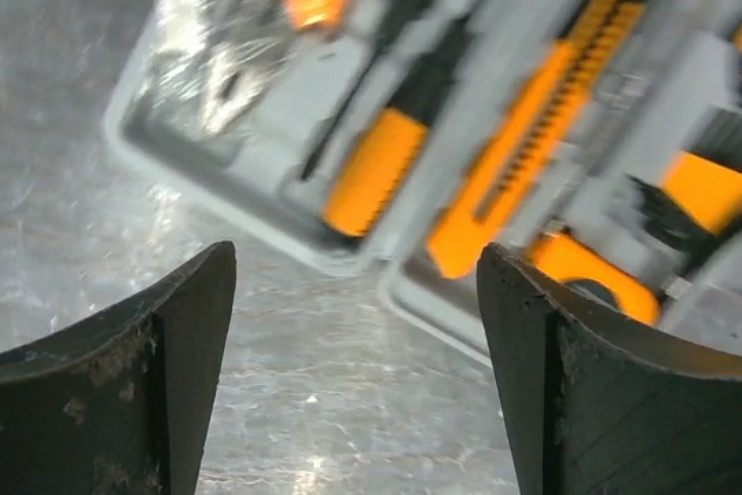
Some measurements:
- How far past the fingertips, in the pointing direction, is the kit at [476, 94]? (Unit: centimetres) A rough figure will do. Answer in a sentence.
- The kit at [476, 94] is 8 centimeters ahead.
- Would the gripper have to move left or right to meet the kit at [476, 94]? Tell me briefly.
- Looks like right.
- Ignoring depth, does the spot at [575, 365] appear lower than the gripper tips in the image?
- Yes.
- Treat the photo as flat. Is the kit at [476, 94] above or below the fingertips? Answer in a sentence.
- The kit at [476, 94] appears above the fingertips in the photo.
